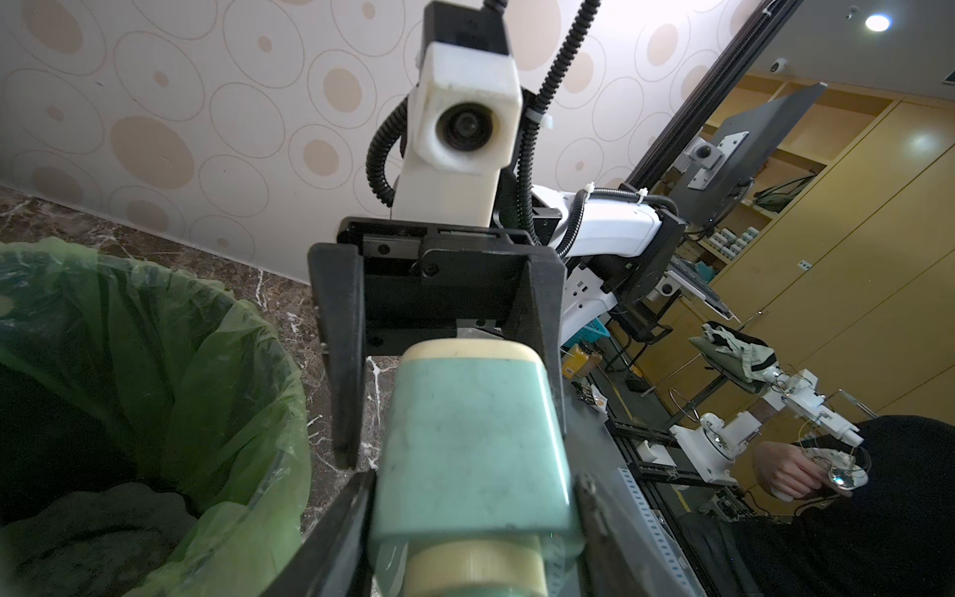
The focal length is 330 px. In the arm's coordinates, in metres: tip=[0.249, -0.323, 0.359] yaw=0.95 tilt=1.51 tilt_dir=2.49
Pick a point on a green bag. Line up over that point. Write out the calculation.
Green bag: pixel (150, 386)
Spot straight below the gripper: (474, 486)
Offset right in the image ≈ -0.161 m
Offset up in the image ≈ 0.115 m
Image right, in the arm's axes = (cos(yaw), sin(yaw)) = (cos(0.95), sin(0.95)) = (0.582, 0.813)
Image up, in the arm's axes = (-sin(yaw), cos(yaw)) = (-0.813, 0.582)
Move = offset right * image right + offset up * image up = -0.161 * (0.582, 0.813) + 0.115 * (-0.813, 0.582) = (-0.187, -0.064) m
Target = tip + move = (0.249, -0.323) + (-0.187, -0.064) = (0.062, -0.387) m
Length of the move = sqrt((-0.187)^2 + (-0.064)^2) = 0.198 m
Lined up to begin with (within 0.02 m)? 0.198 >= 0.02, so no
